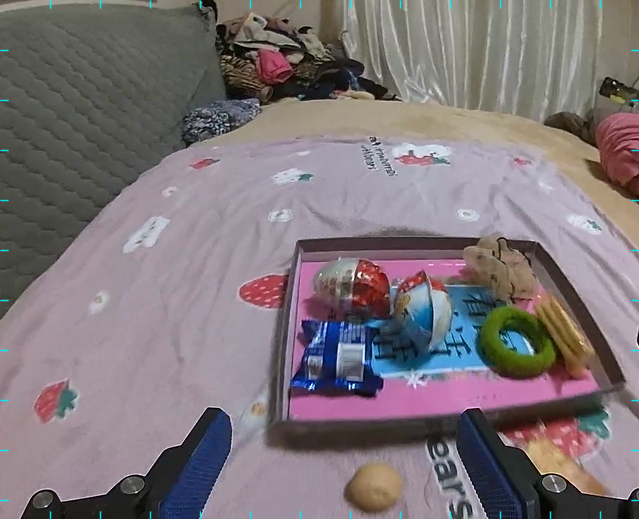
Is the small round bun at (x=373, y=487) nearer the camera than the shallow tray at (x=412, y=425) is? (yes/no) yes
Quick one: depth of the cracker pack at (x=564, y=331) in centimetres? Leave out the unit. 25
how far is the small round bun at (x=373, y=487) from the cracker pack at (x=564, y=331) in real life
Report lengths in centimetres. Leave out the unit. 22
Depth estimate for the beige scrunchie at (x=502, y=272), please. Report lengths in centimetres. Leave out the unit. 31
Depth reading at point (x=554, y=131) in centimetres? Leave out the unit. 121
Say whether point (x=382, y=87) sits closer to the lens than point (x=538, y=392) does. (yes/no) no
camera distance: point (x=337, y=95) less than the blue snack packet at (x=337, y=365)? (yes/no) no
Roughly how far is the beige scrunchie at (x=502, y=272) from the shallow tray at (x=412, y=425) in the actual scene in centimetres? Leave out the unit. 18
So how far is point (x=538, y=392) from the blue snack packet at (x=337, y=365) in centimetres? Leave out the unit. 18
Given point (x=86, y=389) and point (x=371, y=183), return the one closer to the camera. point (x=86, y=389)
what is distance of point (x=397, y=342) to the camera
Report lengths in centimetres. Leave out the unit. 31
